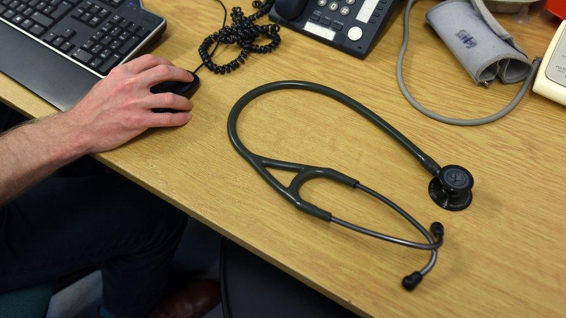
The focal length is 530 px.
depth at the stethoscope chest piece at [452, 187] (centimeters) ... 48.7
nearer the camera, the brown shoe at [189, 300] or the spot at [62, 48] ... spot at [62, 48]
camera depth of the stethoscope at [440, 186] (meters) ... 0.516
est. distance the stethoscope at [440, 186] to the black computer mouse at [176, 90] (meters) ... 0.293
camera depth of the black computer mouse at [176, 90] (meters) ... 0.577
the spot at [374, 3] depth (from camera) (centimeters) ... 61.1
